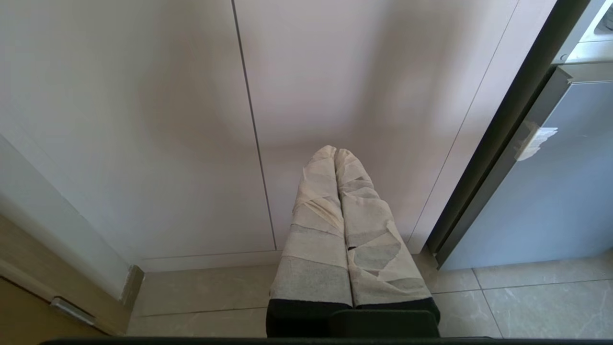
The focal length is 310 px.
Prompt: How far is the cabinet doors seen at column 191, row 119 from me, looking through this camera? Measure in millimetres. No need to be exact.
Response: 615mm

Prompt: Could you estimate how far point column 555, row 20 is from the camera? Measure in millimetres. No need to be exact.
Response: 547mm

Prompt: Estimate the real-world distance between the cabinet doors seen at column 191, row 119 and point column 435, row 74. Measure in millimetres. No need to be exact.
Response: 469mm

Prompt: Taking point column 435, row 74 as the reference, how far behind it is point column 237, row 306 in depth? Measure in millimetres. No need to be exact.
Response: 458mm

